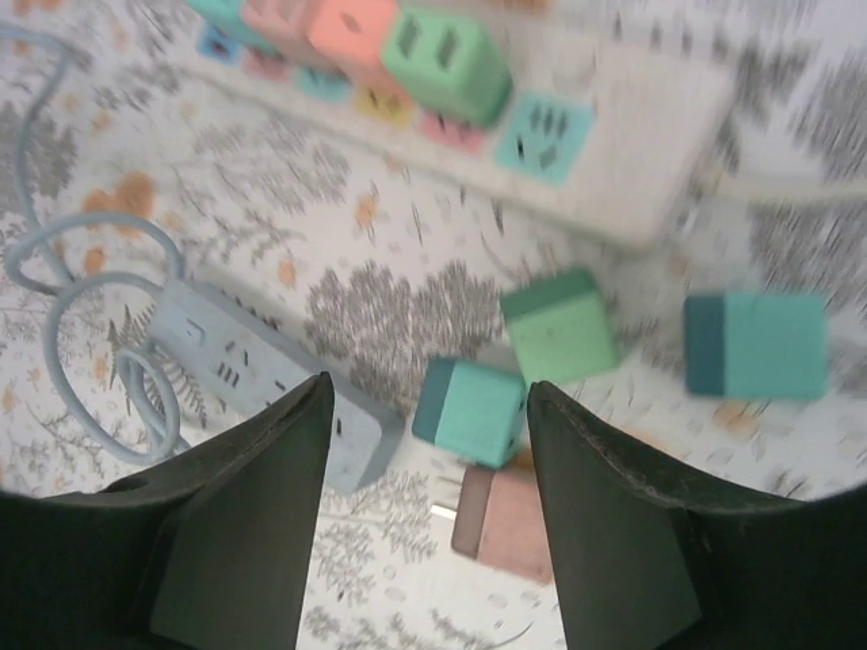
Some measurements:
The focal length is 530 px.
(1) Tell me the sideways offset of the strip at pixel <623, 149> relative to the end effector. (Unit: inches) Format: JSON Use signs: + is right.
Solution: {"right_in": 3.0}
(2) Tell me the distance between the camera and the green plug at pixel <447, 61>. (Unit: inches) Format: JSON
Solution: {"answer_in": 7.8}
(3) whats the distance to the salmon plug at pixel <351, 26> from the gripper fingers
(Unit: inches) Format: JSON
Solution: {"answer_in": 6.4}
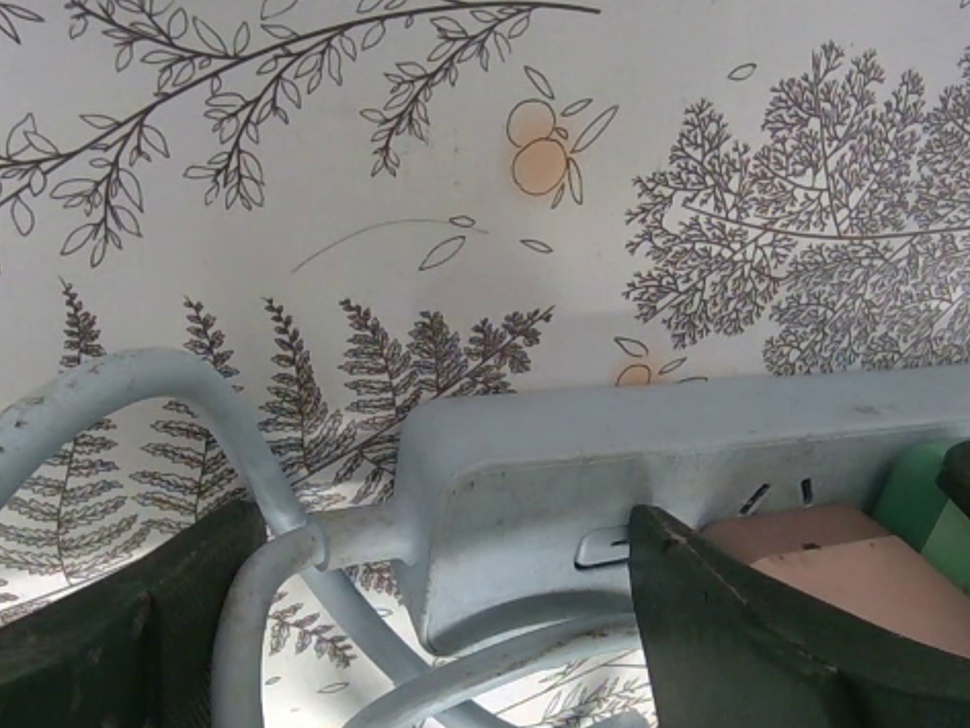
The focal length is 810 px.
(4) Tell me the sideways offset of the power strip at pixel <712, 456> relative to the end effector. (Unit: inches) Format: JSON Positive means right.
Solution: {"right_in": 1.9}
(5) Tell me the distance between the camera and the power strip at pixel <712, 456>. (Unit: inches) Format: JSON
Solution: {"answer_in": 5.8}
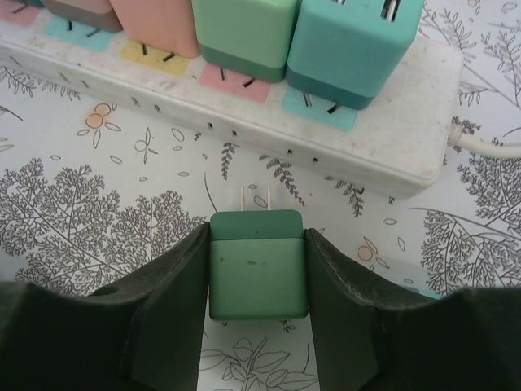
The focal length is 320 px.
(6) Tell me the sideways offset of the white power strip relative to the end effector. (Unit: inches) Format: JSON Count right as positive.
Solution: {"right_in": 2.2}
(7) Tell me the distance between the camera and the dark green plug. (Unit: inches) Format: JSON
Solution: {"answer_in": 5.1}
